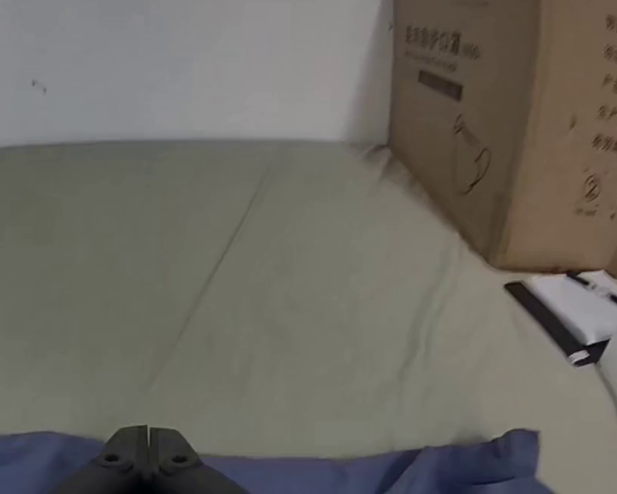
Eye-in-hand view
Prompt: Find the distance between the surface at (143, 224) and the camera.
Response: About 0.616 m.

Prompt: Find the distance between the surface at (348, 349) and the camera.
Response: About 0.439 m.

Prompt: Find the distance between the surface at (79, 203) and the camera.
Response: About 0.666 m.

